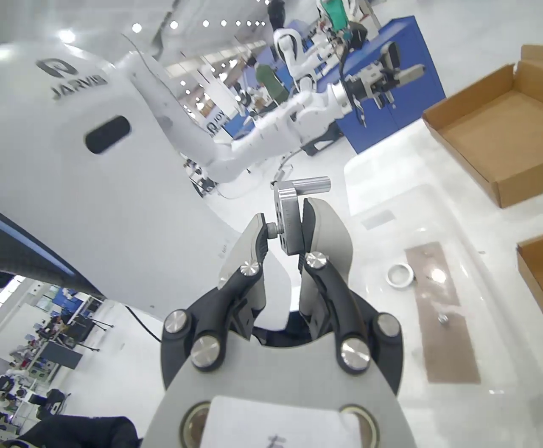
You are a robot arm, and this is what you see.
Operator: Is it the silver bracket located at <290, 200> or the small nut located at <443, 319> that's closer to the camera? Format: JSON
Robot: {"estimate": "silver bracket"}
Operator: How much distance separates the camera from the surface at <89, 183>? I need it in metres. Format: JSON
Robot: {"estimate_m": 0.194}
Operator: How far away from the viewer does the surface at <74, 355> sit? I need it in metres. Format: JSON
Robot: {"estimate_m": 3.210}
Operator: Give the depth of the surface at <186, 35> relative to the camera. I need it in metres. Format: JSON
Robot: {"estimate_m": 4.726}
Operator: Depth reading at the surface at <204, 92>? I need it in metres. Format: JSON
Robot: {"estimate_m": 5.204}
